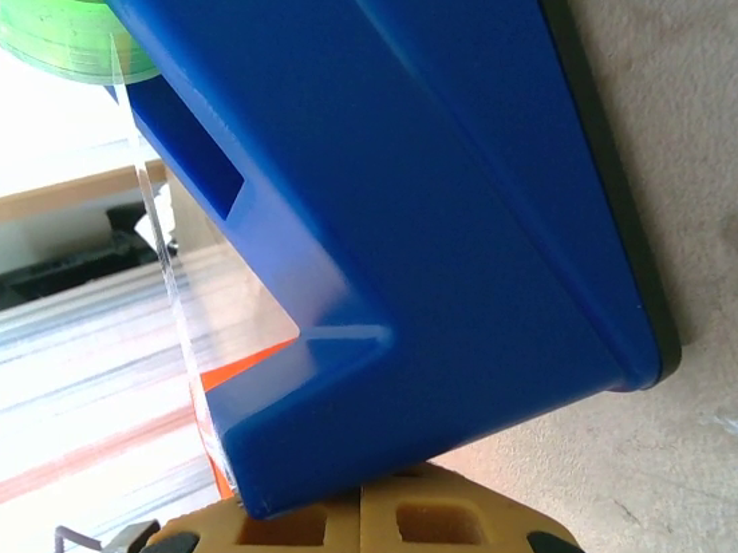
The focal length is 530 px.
Q1. depth from camera for pixel (322, 330)
Report lengths in centimeters. Number only.
A1. 8.7

Q2. depth from camera for pixel (448, 342)
Report lengths in centimeters. Number only.
A2. 6.9

Q3. depth from camera for pixel (540, 123)
Report lengths in centimeters. Number only.
A3. 7.2

Q4. depth from camera for pixel (547, 403)
Report lengths in centimeters. Number only.
A4. 7.4

Q5. depth from camera for pixel (11, 384)
Report lengths in centimeters. Number only.
A5. 83.0

Q6. depth from camera for pixel (300, 449)
Report lengths in centimeters. Number only.
A6. 6.6

